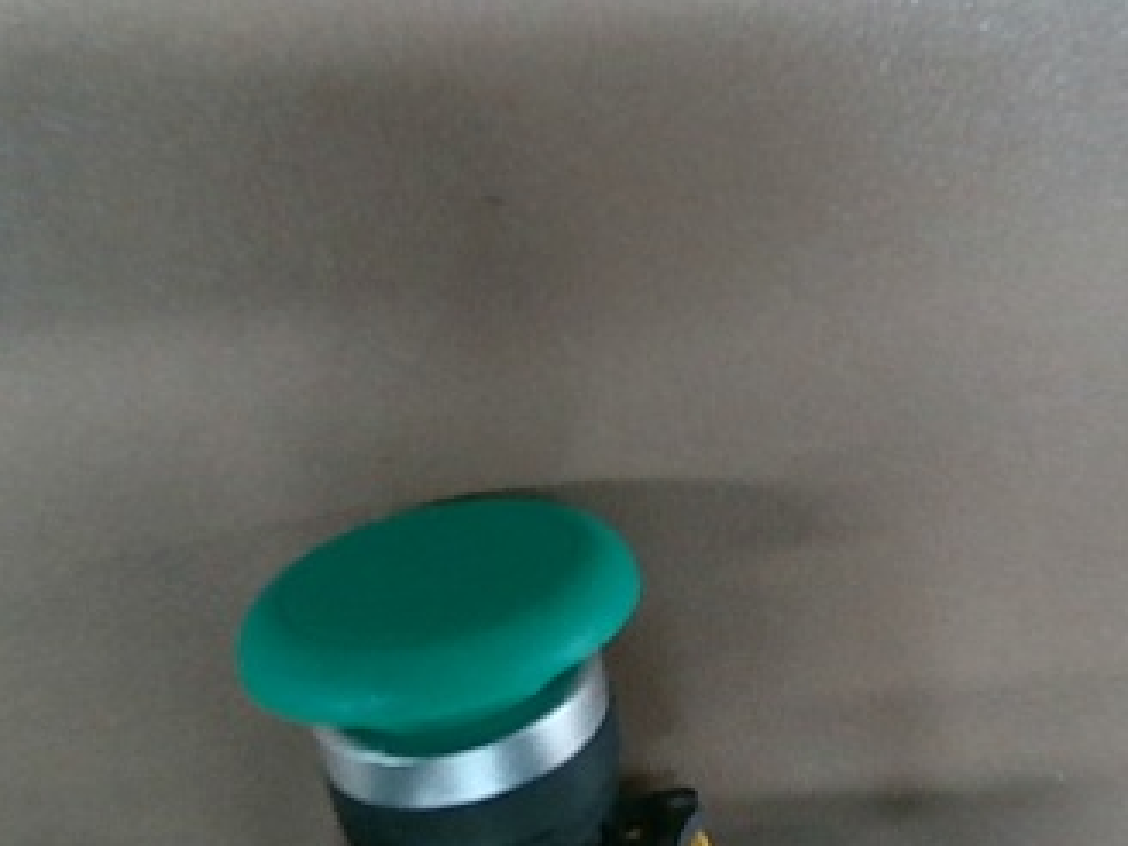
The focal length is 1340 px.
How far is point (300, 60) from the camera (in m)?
0.131
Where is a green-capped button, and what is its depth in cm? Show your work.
Position in the image: (421, 634)
Endpoints: (241, 677), (638, 578)
Apparent size = √((638 − 241)² + (677 − 578)²) = 409 px
Physical size ≈ 3.8 cm
Distance = focal length × physical size ÷ apparent size = 1340 × 3.8 ÷ 409 = 12.4 cm
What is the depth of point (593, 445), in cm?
14.2
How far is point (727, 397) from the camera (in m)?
0.141
